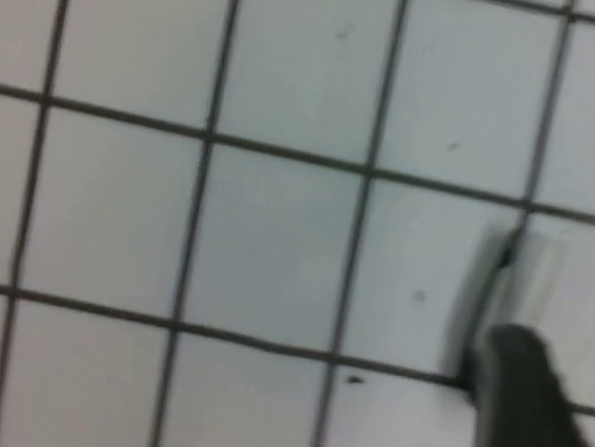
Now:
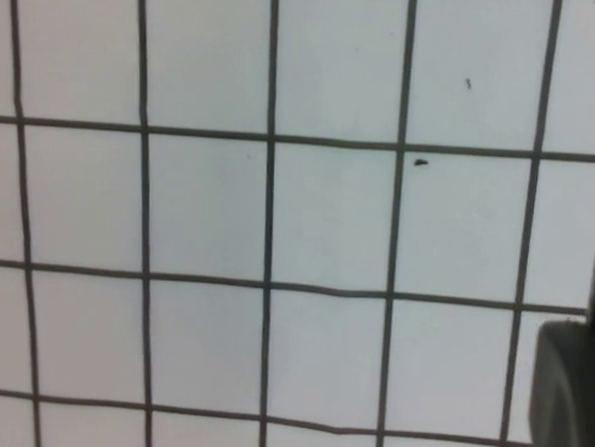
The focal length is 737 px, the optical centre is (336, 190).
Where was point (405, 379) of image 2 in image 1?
out of view
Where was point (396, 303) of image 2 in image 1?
out of view
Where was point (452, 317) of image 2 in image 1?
out of view
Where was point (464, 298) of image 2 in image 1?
out of view
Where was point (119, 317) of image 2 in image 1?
out of view
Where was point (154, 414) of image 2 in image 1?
out of view
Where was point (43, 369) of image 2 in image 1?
out of view
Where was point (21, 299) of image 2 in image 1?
out of view
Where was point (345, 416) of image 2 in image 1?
out of view
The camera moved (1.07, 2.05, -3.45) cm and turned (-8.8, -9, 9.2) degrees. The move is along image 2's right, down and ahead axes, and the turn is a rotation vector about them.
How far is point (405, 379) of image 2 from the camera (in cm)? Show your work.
Match in image 1: out of view, so can't triangulate
Estimated depth ≈ 32.7 cm
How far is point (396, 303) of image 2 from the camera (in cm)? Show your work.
Match in image 1: out of view, so can't triangulate
Estimated depth ≈ 31.7 cm
